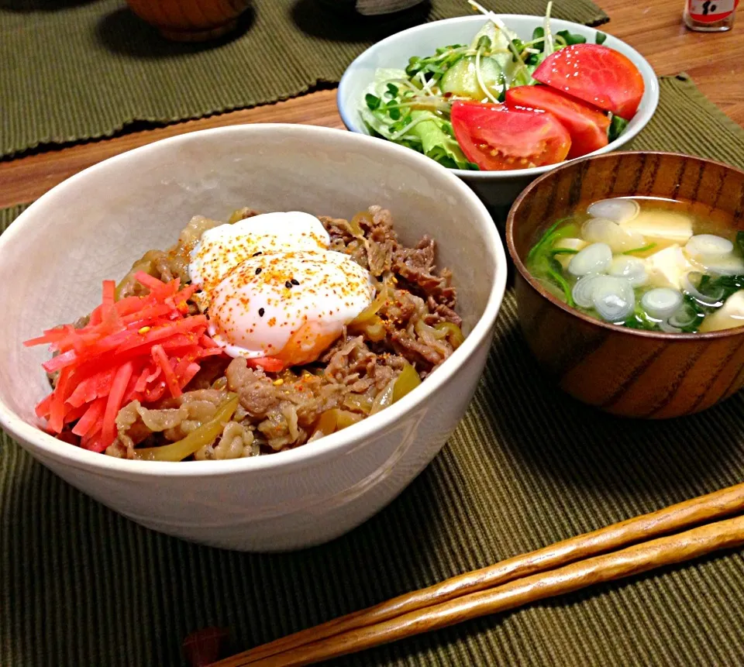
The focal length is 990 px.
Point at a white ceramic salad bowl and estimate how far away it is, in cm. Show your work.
Pixel: (463, 35)
Opposite edges: (346, 72), (656, 107)
Size in pixels = sqrt((656 - 346)**2 + (107 - 72)**2) = 312 px
True size ~ 15.5 cm
Depth = focal length * true size / size in pixels = 990 * 15.5 / 312 = 49.2 cm
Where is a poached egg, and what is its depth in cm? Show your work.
Pixel: (277, 287)
Opposite edges: (189, 264), (363, 309)
Size in pixels = sqrt((363 - 189)**2 + (309 - 264)**2) = 180 px
True size ~ 6.4 cm
Depth = focal length * true size / size in pixels = 990 * 6.4 / 180 = 35.2 cm
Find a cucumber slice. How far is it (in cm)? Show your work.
Pixel: (470, 78)
Opposite edges: (439, 80), (503, 77)
Size in pixels = sqrt((503 - 439)**2 + (80 - 77)**2) = 64 px
True size ~ 3.2 cm
Depth = focal length * true size / size in pixels = 990 * 3.2 / 64 = 49.5 cm
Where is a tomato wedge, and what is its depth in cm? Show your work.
Pixel: (508, 136)
Opposite edges: (452, 125), (569, 147)
Size in pixels = sqrt((569 - 452)**2 + (147 - 125)**2) = 119 px
True size ~ 5.2 cm
Depth = focal length * true size / size in pixels = 990 * 5.2 / 119 = 43.3 cm
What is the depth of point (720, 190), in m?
0.388
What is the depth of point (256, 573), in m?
0.336
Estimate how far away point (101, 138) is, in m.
0.512
